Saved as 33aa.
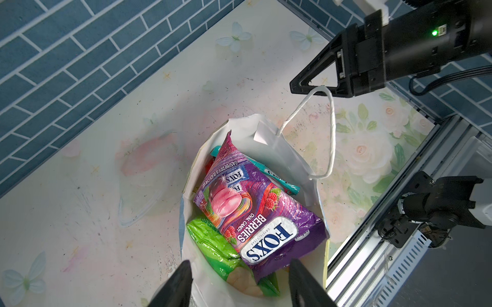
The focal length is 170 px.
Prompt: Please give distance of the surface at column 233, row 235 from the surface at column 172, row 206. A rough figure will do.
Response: 28cm

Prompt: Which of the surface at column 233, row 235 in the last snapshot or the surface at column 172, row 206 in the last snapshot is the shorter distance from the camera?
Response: The surface at column 233, row 235 in the last snapshot

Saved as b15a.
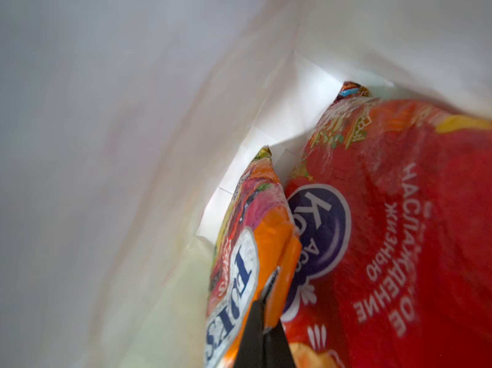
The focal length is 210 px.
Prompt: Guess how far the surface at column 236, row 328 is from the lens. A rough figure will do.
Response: 10cm

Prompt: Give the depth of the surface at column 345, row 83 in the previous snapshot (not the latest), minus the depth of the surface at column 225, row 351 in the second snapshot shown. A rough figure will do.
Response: 10cm

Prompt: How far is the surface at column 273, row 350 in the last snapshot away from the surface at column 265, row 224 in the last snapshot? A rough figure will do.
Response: 5cm

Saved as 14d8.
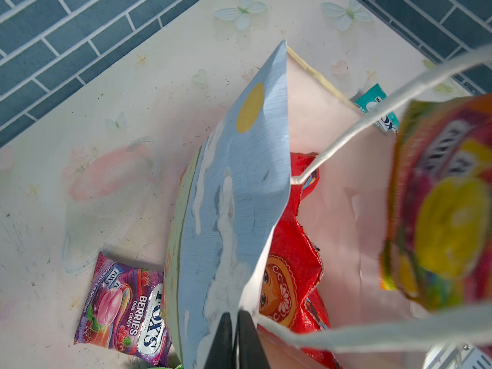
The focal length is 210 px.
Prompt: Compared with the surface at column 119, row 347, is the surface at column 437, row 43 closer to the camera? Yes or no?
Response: No

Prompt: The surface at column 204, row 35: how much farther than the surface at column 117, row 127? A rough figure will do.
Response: 7cm

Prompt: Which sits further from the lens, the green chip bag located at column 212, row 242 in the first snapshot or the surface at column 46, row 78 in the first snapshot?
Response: The surface at column 46, row 78 in the first snapshot

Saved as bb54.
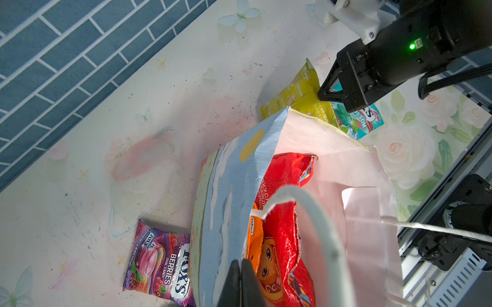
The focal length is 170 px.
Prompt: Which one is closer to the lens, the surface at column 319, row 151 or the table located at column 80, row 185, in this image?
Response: The surface at column 319, row 151

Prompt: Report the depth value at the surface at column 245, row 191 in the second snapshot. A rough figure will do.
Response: 16cm

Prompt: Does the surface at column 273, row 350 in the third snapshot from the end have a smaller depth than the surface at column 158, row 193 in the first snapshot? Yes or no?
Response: Yes

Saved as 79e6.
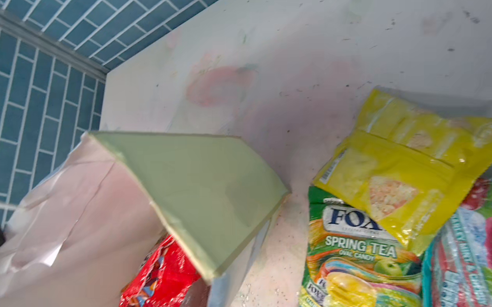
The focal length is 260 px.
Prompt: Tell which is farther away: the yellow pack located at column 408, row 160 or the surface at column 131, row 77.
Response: The surface at column 131, row 77

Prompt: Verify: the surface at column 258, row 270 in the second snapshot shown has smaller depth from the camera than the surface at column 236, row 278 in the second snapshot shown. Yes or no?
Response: Yes

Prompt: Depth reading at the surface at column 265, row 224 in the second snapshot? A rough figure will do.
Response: 10cm

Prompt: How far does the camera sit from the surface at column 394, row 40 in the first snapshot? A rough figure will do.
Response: 17cm

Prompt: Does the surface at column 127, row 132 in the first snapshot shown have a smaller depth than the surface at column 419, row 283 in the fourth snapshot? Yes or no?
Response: No

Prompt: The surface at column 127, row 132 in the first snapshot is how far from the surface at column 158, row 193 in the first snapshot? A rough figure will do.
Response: 20cm

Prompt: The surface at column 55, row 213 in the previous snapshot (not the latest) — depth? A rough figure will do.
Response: 41cm

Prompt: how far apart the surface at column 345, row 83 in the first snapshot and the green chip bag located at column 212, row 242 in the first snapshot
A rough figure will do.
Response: 26cm

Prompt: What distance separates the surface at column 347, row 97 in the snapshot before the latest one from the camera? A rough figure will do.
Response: 21cm

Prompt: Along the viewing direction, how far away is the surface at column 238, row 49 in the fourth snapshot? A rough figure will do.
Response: 47cm

